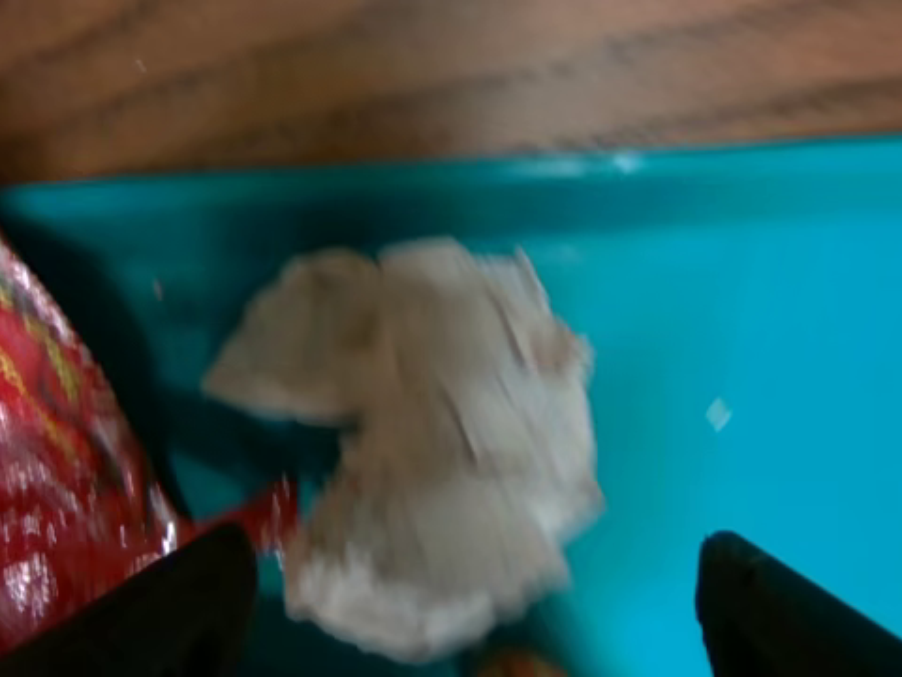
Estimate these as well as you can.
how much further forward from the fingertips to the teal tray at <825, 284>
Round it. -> 6 centimetres along the approach axis.
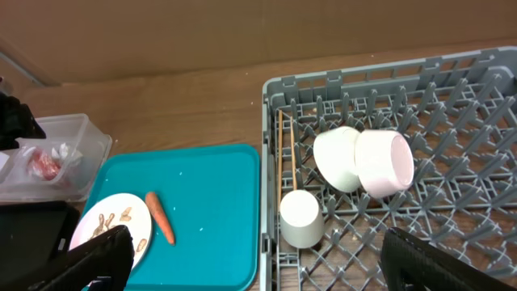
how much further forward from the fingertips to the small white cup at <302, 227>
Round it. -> 22 centimetres along the approach axis.
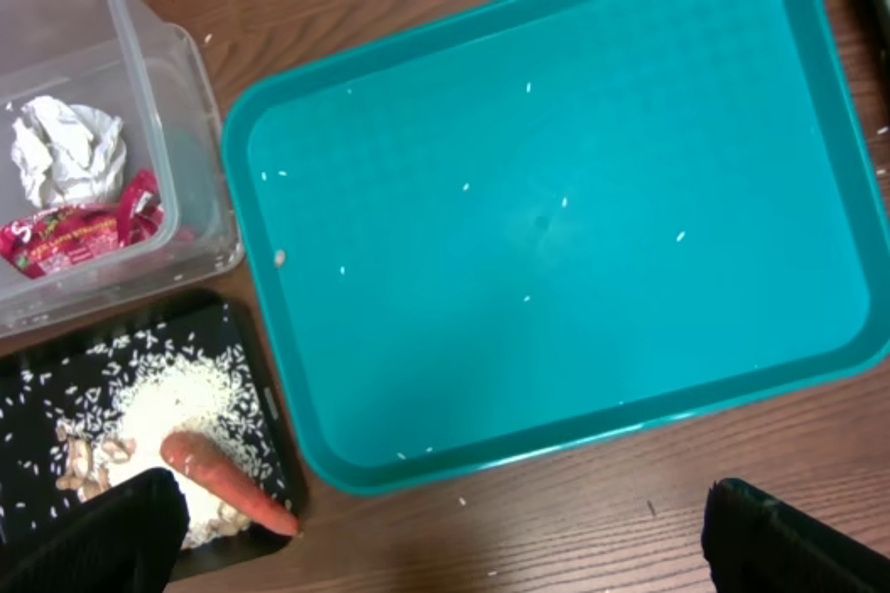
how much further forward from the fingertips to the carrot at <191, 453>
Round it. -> 22 centimetres along the approach axis.
